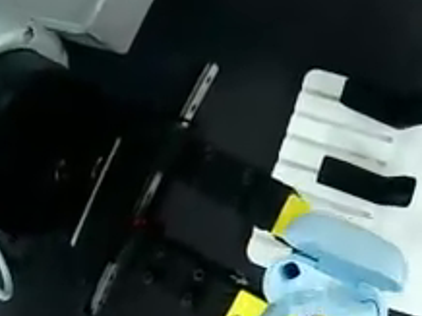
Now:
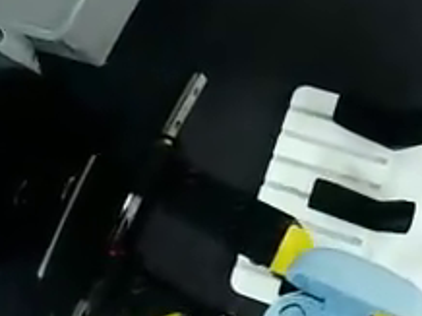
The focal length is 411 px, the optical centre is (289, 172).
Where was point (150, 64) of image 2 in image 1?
[170, 52]
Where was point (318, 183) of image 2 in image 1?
[326, 160]
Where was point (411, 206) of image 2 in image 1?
[412, 181]
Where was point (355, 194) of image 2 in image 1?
[361, 170]
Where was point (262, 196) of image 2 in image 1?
[275, 173]
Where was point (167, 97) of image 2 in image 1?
[185, 84]
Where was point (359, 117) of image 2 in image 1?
[365, 98]
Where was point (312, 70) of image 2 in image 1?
[324, 55]
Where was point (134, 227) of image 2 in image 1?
[156, 200]
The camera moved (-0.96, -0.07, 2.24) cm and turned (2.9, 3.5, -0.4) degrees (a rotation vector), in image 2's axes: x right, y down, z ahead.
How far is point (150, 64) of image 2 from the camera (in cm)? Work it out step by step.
Match in image 1: (170, 52)
Lens distortion: too large to triangulate
Depth ~ 33.1 cm
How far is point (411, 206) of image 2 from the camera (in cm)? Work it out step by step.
Match in image 1: (412, 181)
Lens distortion: small
With the camera's turn undone = (412, 181) rotated by (-2.9, -3.5, 0.4) degrees = (385, 202)
Disparity in x = 385 - 411 = -26 px
Pixels from centre = 385 - 289 = 96 px
Depth = (focal length * move right - pixels from centre * move ahead) / disparity = (411 * (-0.96) - 96 * 2.24) / (-26) = (-394.56 - 215.04) / (-26) = -609.6 / (-26) = 23.4 cm
